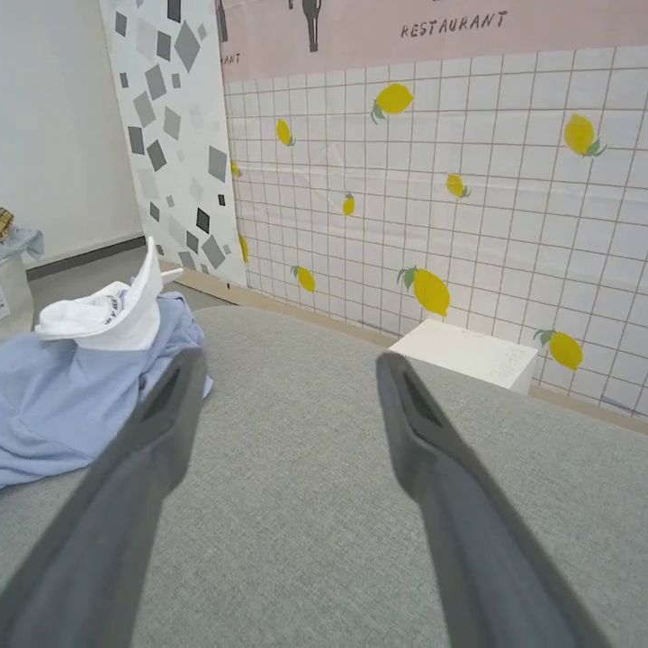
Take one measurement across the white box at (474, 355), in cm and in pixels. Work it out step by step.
Real size ≈ 23.2 cm
Edges: (405, 335), (533, 372)
Size in pixels = √((533 - 405)² + (372 - 335)²) = 133 px
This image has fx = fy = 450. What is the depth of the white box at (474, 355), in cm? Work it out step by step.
Distance = focal length · real size / size in pixels = 450 · 23.2 / 133 = 78.5 cm
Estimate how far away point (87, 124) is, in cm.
178.3
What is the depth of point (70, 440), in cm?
30.6
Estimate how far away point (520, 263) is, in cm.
77.1
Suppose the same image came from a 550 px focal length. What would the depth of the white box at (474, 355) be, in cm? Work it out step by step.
Distance = focal length · real size / size in pixels = 550 · 23.2 / 133 = 95.9 cm
